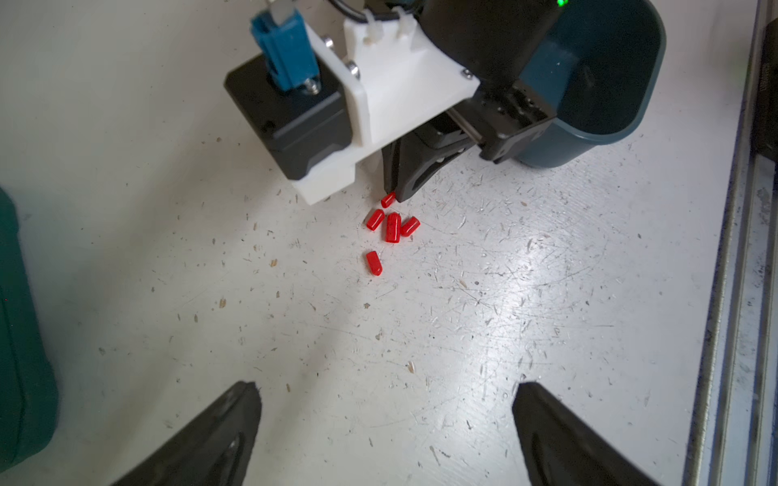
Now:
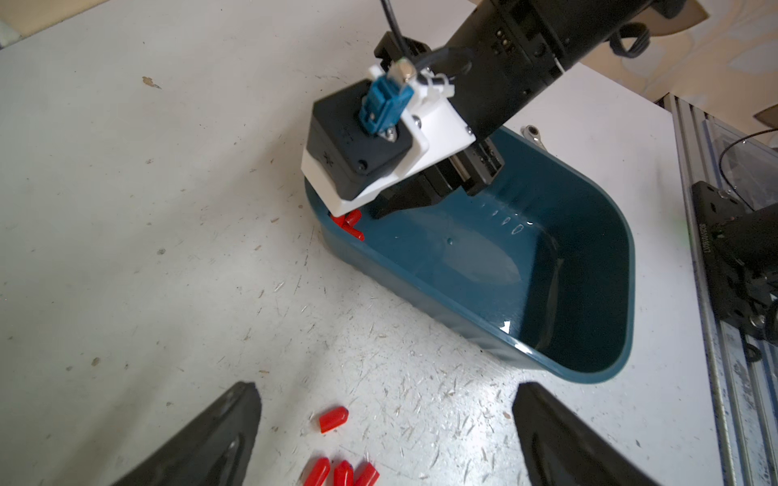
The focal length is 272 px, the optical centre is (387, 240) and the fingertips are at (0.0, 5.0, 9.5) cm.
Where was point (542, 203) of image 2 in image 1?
[580, 28]
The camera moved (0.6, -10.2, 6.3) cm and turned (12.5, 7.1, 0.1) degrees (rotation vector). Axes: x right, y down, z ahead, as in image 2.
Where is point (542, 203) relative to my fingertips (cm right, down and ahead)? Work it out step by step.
Match in image 1: (580, 28)
Lens distortion: small, but non-square pixels can throw off triangulation
Estimated depth ≈ 26.2 cm
Right of the camera ≈ 14.9 cm
Down from the camera ≈ -3.3 cm
Offset = (right, down, depth) - fingertips = (14.9, -3.3, 26.2) - (0.0, 5.0, 9.5) = (14.9, -8.3, 16.7) cm
Between the fingers? no
